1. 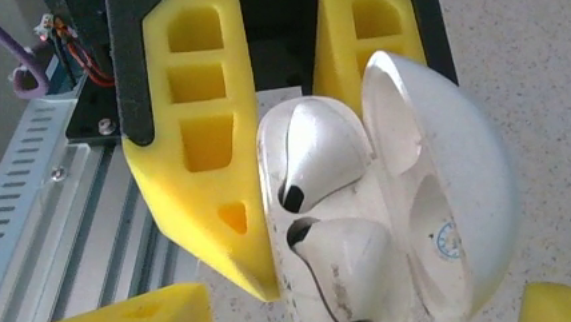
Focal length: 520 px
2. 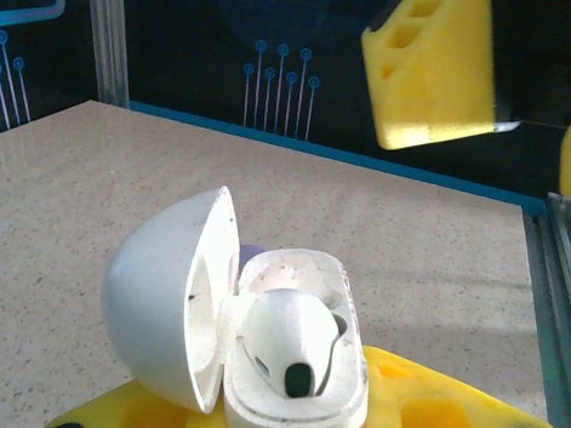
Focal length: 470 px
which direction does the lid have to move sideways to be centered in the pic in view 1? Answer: left
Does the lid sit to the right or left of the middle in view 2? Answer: left
